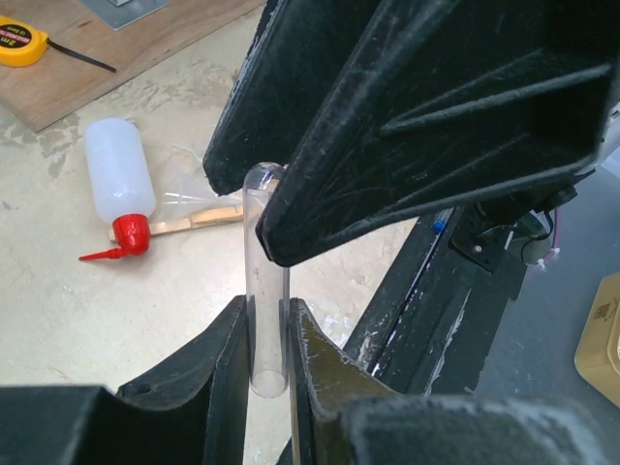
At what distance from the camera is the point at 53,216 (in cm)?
42.2

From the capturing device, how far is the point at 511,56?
3.71 inches

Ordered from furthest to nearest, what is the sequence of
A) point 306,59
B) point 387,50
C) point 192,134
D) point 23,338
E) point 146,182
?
point 192,134, point 146,182, point 23,338, point 306,59, point 387,50

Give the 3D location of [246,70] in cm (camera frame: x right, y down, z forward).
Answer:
(-1.7, -4.3, 11.0)

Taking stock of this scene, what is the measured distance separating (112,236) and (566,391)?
557 millimetres

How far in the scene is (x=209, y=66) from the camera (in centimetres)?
58.3

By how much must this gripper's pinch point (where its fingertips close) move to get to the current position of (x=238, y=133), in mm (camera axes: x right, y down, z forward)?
(-5, -52, -36)

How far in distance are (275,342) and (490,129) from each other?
8.1 cm

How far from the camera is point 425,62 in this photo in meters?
0.084

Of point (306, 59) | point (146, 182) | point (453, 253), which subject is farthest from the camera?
point (453, 253)

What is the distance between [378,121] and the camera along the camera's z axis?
8.7 cm

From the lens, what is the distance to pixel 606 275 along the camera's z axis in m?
0.631

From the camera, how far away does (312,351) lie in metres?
0.092

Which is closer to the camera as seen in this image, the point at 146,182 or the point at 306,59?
the point at 306,59

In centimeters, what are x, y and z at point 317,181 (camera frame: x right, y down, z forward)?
(0.1, -1.1, 8.8)

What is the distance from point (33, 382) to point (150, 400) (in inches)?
14.98

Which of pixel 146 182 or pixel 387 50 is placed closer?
pixel 387 50

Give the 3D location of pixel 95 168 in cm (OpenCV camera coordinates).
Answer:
(-21.7, -6.5, 41.2)

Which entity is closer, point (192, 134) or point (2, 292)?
point (2, 292)

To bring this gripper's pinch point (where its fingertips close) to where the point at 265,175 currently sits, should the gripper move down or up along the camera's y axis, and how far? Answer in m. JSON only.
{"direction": "up", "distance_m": 0.040}

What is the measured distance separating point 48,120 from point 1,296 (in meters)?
0.207

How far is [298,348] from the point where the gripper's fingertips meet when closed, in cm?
5.5

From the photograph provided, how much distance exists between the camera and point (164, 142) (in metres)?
0.504

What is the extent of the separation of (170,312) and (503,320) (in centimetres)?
40.2

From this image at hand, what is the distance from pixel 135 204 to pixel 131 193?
12mm

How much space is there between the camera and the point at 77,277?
0.402 metres

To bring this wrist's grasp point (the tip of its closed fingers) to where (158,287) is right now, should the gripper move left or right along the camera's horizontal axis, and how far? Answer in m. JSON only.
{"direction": "left", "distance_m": 0.143}
